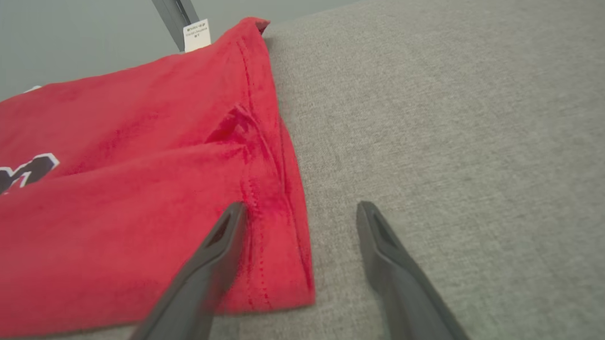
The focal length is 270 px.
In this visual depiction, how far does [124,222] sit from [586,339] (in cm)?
15.4

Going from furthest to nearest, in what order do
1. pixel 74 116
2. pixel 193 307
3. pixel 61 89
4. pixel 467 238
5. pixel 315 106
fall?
pixel 61 89 → pixel 74 116 → pixel 315 106 → pixel 467 238 → pixel 193 307

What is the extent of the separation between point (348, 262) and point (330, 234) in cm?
1.2

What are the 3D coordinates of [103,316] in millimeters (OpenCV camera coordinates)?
(-69, 51, 90)

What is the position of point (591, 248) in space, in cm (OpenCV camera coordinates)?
(9.0, 2.4, 8.2)

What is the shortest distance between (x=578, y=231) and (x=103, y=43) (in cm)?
69.6

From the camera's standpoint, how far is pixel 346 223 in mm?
100

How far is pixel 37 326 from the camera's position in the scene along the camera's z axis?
91 millimetres

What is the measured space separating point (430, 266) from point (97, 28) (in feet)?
2.181

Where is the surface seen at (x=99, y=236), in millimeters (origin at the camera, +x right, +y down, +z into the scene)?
(-80, 26, 104)

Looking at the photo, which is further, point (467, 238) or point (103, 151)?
point (103, 151)

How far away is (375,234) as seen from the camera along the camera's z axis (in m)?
0.085

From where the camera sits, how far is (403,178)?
0.358 ft

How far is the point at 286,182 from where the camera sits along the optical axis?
11.2 cm

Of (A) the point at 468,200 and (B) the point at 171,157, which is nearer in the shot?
(A) the point at 468,200

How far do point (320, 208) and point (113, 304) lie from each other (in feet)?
0.264

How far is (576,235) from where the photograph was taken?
0.280 feet

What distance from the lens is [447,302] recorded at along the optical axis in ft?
0.258

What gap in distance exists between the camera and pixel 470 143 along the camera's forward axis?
0.379ft

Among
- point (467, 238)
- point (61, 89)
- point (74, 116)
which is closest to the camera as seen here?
point (467, 238)

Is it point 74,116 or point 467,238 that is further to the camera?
point 74,116

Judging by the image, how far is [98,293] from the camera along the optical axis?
0.090 metres

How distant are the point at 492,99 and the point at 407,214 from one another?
79 millimetres
